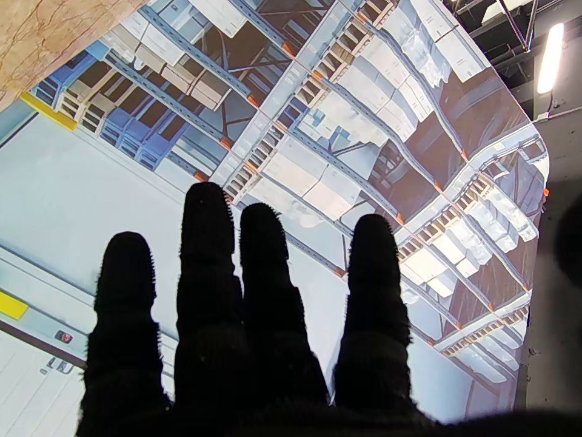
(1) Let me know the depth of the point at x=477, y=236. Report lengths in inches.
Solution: About 33 inches
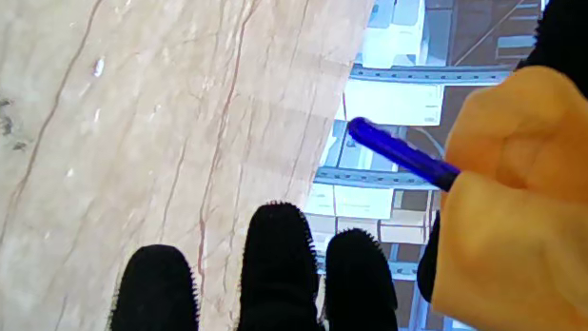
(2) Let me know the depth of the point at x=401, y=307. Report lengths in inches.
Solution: About 17 inches
